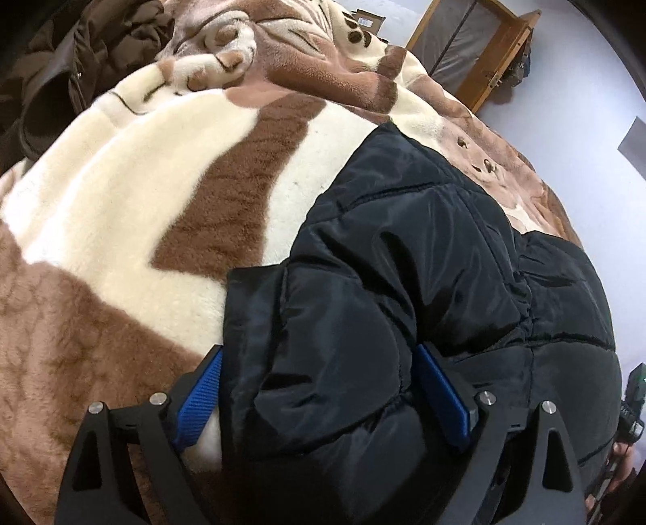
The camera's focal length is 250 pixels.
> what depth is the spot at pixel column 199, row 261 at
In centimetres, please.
13.3 centimetres
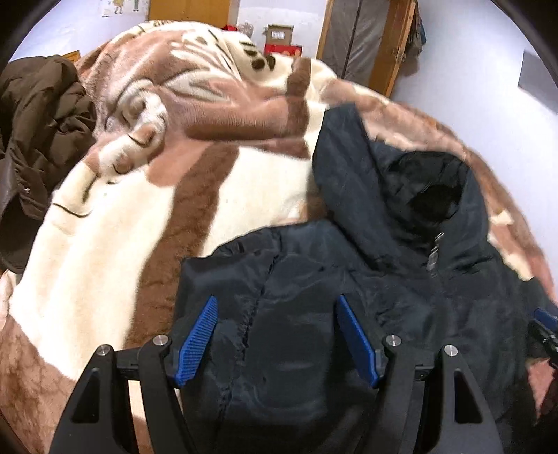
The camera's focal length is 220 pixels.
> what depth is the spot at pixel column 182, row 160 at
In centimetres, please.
29.5 centimetres
